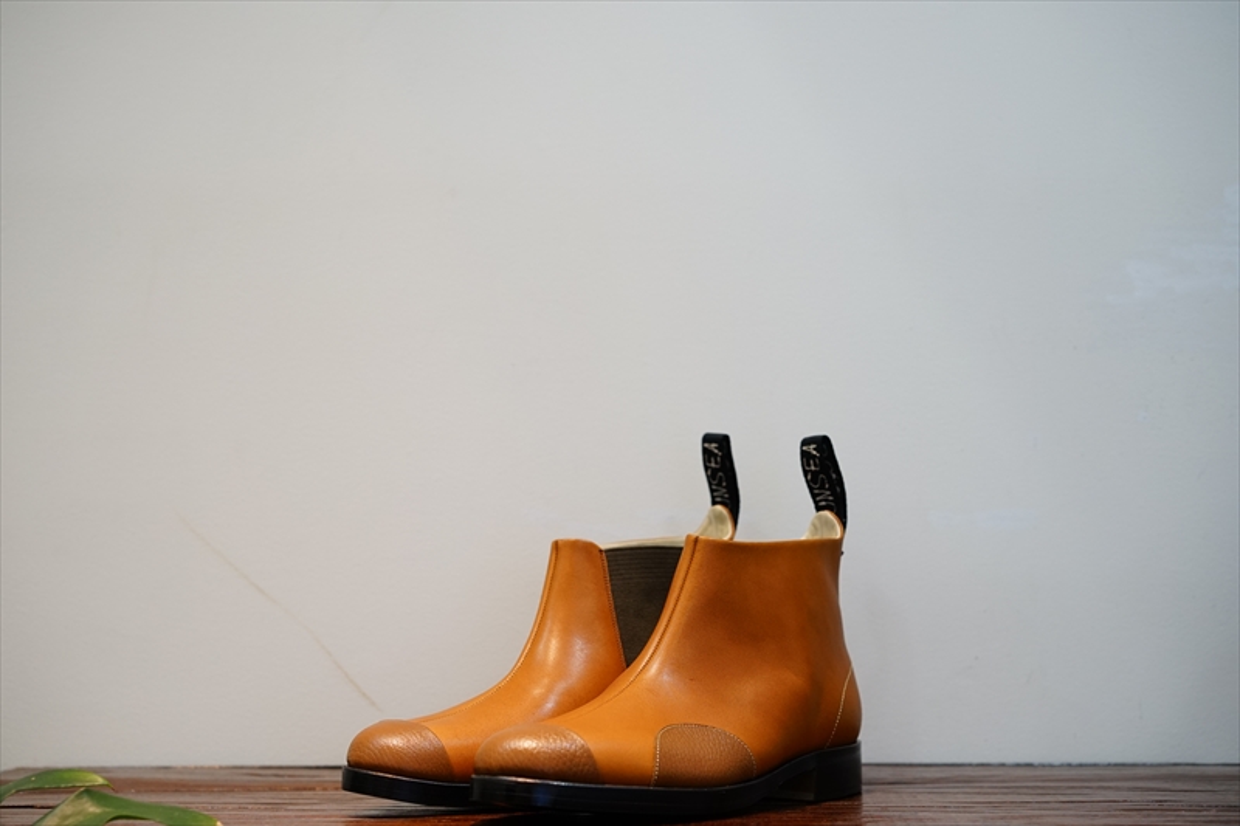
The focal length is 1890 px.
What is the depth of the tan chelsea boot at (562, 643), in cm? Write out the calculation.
Endpoints: (365, 795), (730, 436)
Actual size ≈ 30.8 cm
Apparent size = √((730 − 365)² + (795 − 436)²) = 512 px
Distance = focal length × actual size / apparent size = 1890 × 30.8 / 512 = 113.7 cm
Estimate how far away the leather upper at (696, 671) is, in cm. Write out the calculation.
Endpoints: (476, 755), (862, 717)
Actual size ≈ 22.4 cm
Apparent size = √((862 − 476)² + (755 − 717)²) = 388 px
Distance = focal length × actual size / apparent size = 1890 × 22.4 / 388 = 109.1 cm
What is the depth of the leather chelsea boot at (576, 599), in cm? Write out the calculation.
Endpoints: (368, 796), (729, 438)
Actual size ≈ 30.7 cm
Apparent size = √((729 − 368)² + (796 − 438)²) = 508 px
Distance = focal length × actual size / apparent size = 1890 × 30.7 / 508 = 114.2 cm
